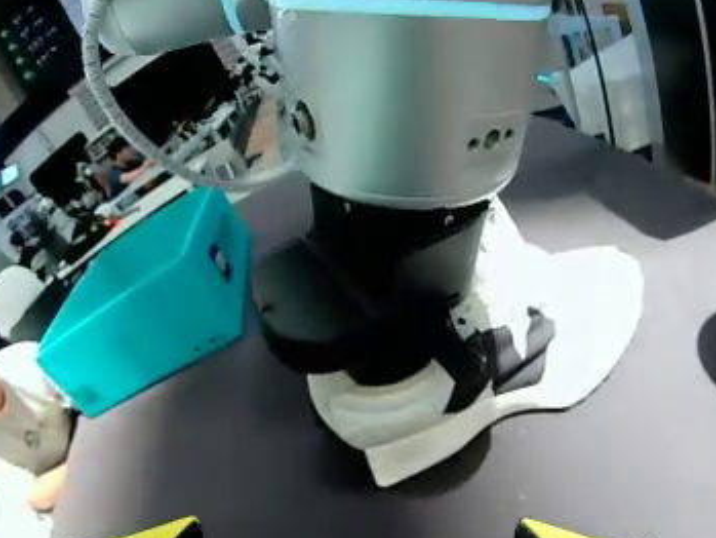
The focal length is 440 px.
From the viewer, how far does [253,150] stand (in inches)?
129.03

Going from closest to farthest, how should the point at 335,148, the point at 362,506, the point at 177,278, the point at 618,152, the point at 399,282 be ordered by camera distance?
1. the point at 335,148
2. the point at 399,282
3. the point at 362,506
4. the point at 177,278
5. the point at 618,152

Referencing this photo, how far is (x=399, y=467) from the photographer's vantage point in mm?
287

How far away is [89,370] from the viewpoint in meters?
0.519

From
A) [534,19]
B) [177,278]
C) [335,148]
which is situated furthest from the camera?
[177,278]

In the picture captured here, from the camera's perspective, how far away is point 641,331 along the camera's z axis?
0.314 m

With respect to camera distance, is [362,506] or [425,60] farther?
[362,506]

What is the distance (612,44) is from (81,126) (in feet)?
19.954

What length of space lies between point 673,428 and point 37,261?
6089mm

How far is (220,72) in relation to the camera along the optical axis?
4994mm

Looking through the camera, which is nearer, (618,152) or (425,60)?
(425,60)

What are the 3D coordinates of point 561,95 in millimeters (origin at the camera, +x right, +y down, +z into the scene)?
(1051, -976, 2015)

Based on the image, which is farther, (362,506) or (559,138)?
(559,138)

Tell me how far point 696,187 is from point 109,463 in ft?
2.794

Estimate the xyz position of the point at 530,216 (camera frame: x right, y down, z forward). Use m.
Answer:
(0.217, -0.074, 0.523)

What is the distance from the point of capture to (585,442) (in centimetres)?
26.0

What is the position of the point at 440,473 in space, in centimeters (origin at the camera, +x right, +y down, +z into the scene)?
(6.1, 14.7, 28.9)

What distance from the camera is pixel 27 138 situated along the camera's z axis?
4784 mm

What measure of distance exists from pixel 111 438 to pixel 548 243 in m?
0.613

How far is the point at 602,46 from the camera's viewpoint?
2.081 meters

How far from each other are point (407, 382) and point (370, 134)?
18.7cm

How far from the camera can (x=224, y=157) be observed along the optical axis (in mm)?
2611

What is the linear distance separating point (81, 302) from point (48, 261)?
5.194 metres
